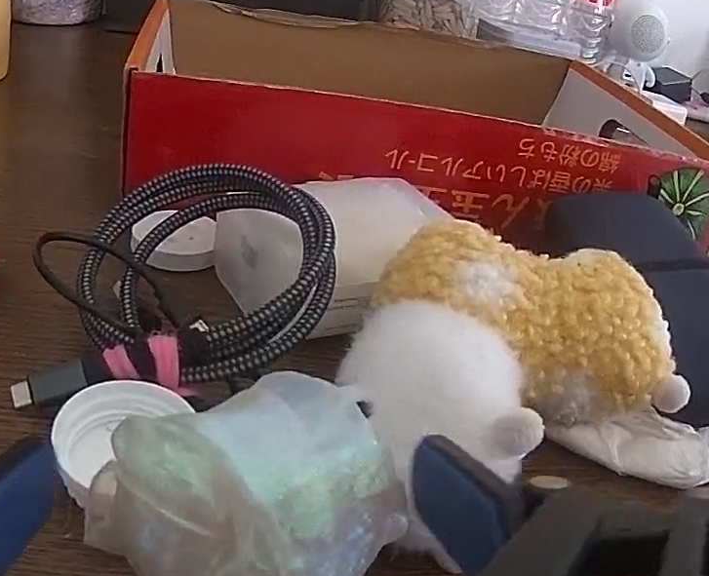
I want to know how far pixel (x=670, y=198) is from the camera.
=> 36.7 centimeters
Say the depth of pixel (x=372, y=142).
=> 32.2 centimeters
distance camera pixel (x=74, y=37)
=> 62.1 centimeters
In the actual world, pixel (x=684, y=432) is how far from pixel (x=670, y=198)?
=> 16.8 centimeters
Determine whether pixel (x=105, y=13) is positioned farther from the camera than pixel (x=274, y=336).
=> yes
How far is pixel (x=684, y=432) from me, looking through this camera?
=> 24.1 centimeters
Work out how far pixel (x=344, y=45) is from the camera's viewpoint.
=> 51.9 centimeters
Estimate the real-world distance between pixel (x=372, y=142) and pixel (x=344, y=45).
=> 22.8 centimeters
